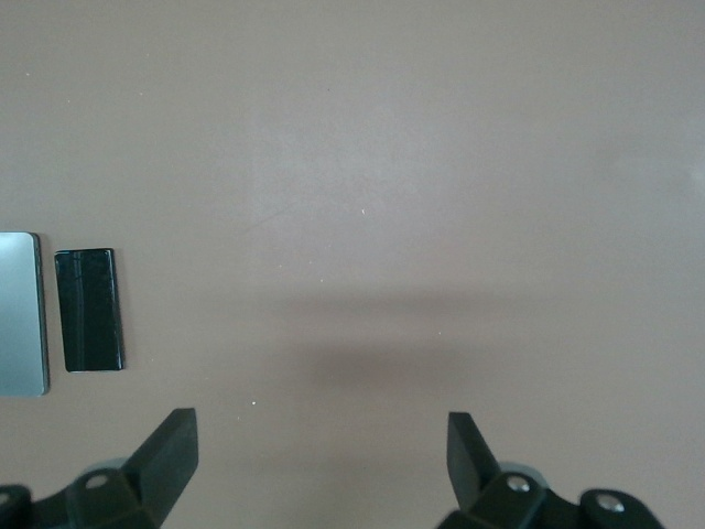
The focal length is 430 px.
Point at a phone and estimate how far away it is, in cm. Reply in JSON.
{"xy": [89, 303], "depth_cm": 53.6}
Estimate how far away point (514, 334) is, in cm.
53.6
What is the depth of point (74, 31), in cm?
50.9
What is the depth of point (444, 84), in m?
0.51
